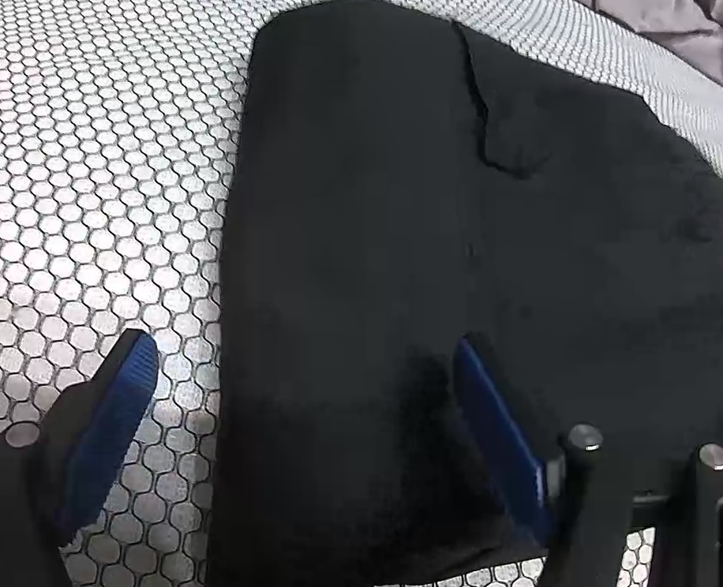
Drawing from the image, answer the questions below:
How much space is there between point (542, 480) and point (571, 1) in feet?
1.899

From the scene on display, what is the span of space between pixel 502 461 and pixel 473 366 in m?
0.026

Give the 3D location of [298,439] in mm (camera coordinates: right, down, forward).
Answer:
(-14, 36, 115)

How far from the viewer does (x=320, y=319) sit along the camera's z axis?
133 mm

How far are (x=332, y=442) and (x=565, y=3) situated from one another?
1.792ft

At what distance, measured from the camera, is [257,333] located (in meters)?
0.127

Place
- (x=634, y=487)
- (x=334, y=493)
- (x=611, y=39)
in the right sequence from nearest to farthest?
(x=634, y=487) → (x=334, y=493) → (x=611, y=39)

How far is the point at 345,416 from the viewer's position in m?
0.120

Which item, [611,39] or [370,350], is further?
[611,39]

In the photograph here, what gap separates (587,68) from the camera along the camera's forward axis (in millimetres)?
355

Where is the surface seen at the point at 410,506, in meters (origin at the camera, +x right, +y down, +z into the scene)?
(0.014, 0.055, 0.116)

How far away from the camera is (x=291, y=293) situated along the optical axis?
0.444 feet

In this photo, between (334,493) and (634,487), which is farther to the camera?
(334,493)

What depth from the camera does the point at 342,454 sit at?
11.6 cm

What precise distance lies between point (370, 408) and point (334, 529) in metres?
0.033

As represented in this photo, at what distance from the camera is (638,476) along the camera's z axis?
0.074 m

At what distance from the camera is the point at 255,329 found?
0.419ft
